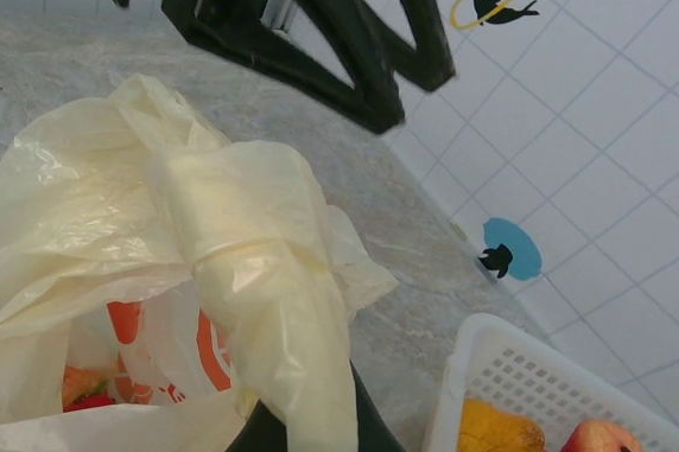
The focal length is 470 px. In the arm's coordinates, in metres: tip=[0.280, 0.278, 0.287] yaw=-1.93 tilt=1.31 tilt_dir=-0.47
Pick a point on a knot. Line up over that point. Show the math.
Knot: pixel (230, 212)
Spot straight below the gripper: below the picture
Error right in the picture: about -0.026 m
Error up in the picture: about 0.009 m
Picture right, in the arm's axes = (cos(yaw), sin(yaw)) = (cos(-1.93), sin(-1.93)) = (-0.352, -0.936)
Picture up, in the arm's axes = (-sin(yaw), cos(yaw)) = (0.936, -0.352)
Move = error right * picture right + error up * picture up = -0.026 * (-0.352, -0.936) + 0.009 * (0.936, -0.352) = (0.018, 0.021) m
Goal = tip + move = (0.280, 0.278) + (0.018, 0.021) = (0.298, 0.299) m
Length of the move = sqrt(0.018^2 + 0.021^2) = 0.028 m
Lined up before the move (within 0.02 m)? 0.028 >= 0.02, so no
